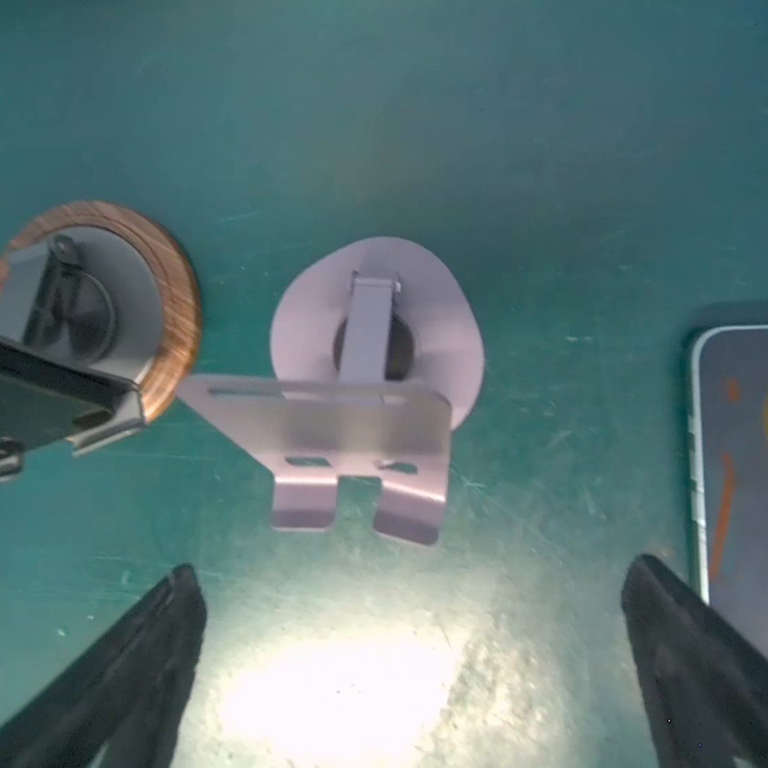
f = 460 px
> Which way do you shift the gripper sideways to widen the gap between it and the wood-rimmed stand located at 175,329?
right
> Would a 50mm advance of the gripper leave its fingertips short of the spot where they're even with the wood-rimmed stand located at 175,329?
yes
